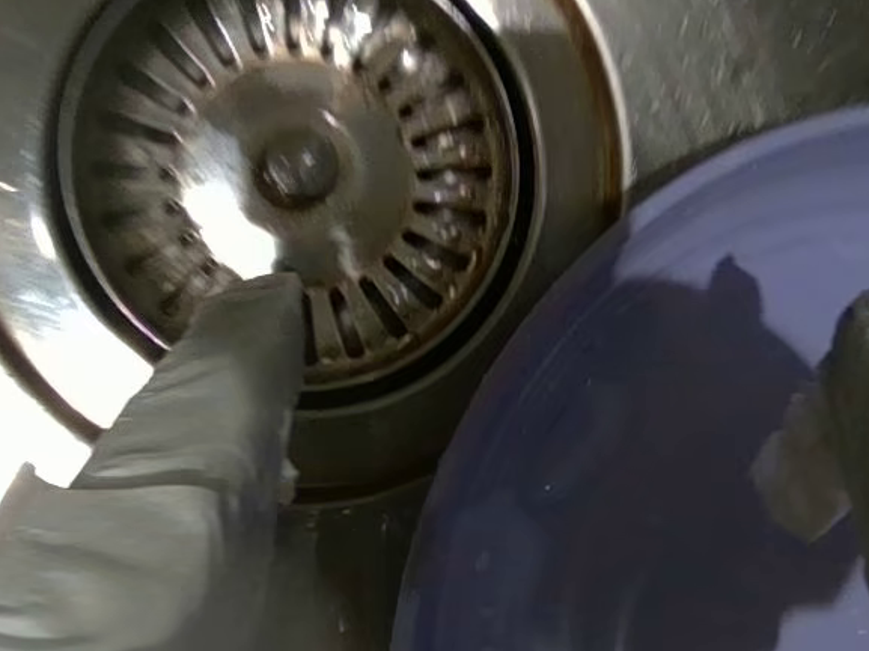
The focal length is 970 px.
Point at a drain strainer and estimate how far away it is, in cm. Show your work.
Location: (285, 134)
Opposite edges: (63, 99), (524, 209)
Size in pixels = √((524 - 63)² + (209 - 99)²) = 474 px
True size ≈ 8.4 cm
Distance = focal length × true size / size in pixels = 970 × 8.4 / 474 = 17.2 cm
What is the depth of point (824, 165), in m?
0.19
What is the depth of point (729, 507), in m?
0.19
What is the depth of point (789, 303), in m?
0.20
